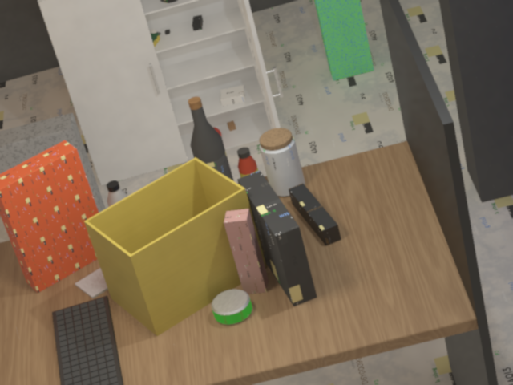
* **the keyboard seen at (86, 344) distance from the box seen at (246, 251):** 0.40 m.
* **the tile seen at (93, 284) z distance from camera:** 3.32 m.
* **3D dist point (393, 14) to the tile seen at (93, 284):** 0.92 m.
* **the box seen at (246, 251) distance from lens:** 3.10 m.
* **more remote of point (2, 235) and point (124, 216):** Point (2, 235).
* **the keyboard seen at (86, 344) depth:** 3.12 m.
